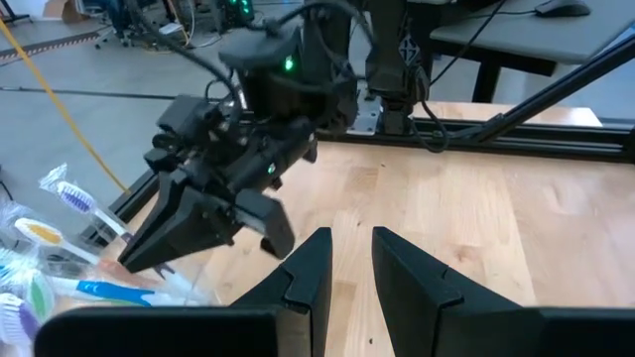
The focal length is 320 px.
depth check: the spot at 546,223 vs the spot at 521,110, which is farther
The spot at 521,110 is more distant.
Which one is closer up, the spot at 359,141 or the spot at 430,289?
The spot at 430,289 is nearer.
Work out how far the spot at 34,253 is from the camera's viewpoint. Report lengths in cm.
It's roughly 23.1 cm from the lens.
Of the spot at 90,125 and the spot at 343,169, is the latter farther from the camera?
No
